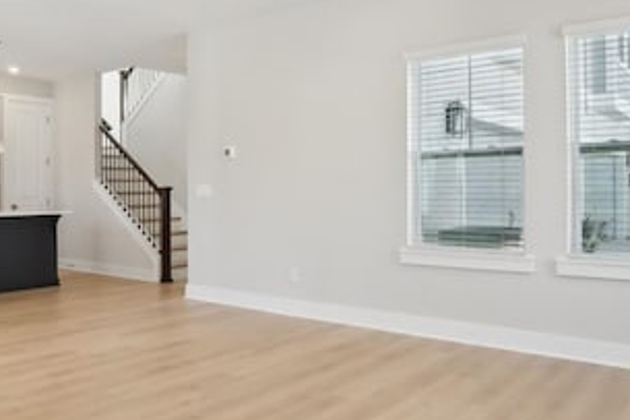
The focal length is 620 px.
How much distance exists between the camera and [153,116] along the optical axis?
35.4 ft

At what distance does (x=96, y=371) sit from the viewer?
4.06 m

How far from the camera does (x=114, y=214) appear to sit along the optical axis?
900 centimetres

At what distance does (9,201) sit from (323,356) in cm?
668

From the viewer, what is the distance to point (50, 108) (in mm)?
9698

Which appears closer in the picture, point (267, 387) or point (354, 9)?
point (267, 387)

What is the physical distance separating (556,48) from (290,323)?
10.3 ft

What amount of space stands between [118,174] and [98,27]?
3342mm

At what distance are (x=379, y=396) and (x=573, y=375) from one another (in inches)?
54.9

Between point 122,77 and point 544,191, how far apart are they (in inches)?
340

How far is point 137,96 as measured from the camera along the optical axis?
1105 cm

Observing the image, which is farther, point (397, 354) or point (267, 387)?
point (397, 354)

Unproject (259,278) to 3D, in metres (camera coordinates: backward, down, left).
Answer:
(-6.39, 0.70, 0.59)

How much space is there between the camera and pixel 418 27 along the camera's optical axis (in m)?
5.33

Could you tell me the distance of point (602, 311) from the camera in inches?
180

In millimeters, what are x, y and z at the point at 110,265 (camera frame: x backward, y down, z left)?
(-9034, 830, 3061)

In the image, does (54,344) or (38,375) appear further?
(54,344)

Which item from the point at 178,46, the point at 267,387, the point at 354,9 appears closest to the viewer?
the point at 267,387

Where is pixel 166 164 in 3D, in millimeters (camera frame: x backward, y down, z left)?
(-10616, -793, 2611)

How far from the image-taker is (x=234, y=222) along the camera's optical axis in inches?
259

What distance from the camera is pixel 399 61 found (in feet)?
17.8

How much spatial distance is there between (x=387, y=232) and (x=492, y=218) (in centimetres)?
90

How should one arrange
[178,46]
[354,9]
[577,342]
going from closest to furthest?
[577,342]
[354,9]
[178,46]
